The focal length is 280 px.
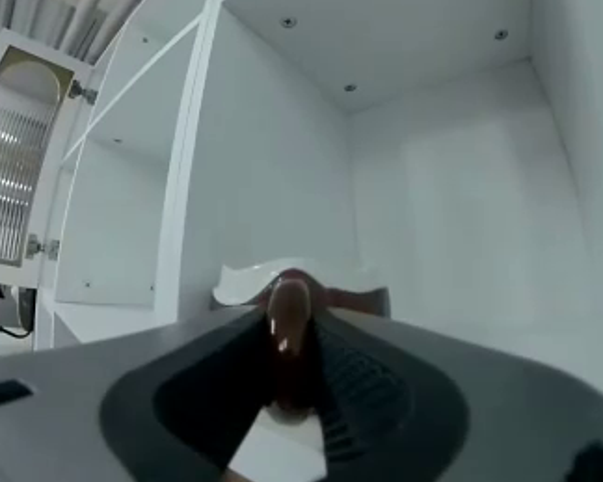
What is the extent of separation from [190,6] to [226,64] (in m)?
0.48

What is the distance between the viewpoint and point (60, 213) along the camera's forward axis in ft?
1.97

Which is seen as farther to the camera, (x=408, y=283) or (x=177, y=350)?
(x=408, y=283)

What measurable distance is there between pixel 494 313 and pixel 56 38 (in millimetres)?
2995

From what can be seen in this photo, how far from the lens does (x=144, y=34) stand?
1.633 ft

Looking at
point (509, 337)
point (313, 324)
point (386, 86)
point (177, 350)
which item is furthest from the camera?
point (386, 86)

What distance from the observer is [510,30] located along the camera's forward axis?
0.20m

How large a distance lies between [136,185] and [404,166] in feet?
1.66

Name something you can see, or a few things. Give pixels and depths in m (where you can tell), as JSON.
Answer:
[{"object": "glass-fronted door", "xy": [4, 177]}, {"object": "handle", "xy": [287, 315], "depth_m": 0.111}]

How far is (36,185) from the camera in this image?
0.55m

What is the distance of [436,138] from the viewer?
11.97 inches

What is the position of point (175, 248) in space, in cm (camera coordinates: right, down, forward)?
(-7.5, 0.7, 16.3)

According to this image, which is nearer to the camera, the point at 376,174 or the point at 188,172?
the point at 188,172

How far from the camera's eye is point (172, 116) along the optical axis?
377mm

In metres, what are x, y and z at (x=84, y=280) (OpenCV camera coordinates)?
(-0.383, 0.090, 0.437)

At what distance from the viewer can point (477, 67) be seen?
26.1cm

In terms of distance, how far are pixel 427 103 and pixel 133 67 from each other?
24.18 inches

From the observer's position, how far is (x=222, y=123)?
18.5 cm
